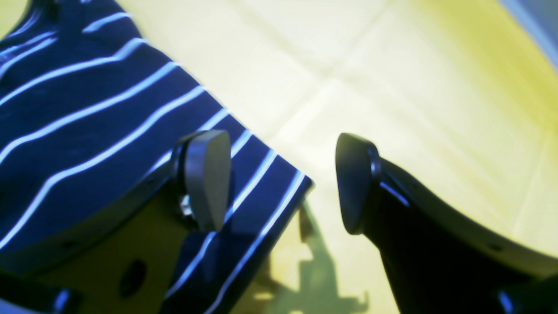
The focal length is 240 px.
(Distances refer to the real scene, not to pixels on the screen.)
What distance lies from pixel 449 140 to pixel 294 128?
18.7 centimetres

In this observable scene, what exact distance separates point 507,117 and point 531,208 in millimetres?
116

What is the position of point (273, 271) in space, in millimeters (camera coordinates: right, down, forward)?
(-4, 92, 193)

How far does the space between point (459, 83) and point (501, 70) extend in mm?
88

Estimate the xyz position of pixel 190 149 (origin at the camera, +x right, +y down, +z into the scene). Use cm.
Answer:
(-3.2, -0.3, 8.6)

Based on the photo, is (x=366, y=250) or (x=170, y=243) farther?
(x=366, y=250)

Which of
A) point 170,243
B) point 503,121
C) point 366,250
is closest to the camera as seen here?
point 170,243

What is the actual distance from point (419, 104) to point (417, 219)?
0.257 metres

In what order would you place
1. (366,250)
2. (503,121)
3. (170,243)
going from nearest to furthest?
1. (170,243)
2. (366,250)
3. (503,121)

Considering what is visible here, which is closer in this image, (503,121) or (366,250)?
(366,250)

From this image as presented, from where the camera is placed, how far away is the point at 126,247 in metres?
0.061

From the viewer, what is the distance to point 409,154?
0.254 metres

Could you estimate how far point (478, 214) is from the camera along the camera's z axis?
0.256 meters

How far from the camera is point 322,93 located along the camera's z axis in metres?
0.247

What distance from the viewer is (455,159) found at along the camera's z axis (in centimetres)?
26.8

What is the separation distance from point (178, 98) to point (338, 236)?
6.95 inches

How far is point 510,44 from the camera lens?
343 mm

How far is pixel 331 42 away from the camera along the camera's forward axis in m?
0.266

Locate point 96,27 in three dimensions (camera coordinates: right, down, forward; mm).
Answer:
(-141, -100, 182)

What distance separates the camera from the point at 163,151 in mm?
171

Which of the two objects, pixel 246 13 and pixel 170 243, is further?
pixel 246 13

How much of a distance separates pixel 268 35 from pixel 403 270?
0.802 feet

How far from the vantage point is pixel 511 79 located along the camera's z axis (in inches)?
12.82
